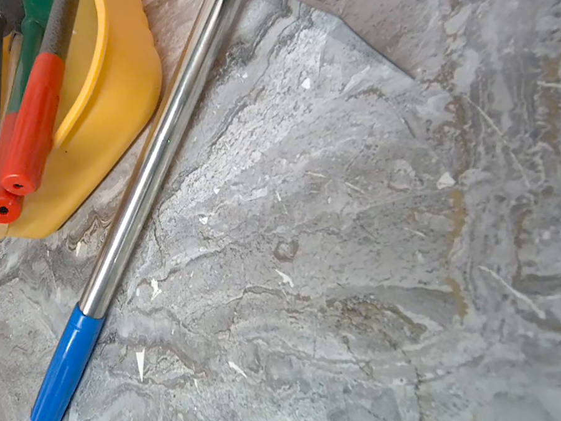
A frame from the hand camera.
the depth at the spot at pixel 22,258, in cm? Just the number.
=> 43.5
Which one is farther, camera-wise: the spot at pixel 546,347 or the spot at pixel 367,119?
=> spot at pixel 367,119
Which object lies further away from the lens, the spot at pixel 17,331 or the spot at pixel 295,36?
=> spot at pixel 17,331
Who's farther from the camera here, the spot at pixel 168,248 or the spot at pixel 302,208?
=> spot at pixel 168,248
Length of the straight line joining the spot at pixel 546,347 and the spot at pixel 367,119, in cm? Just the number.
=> 11.0
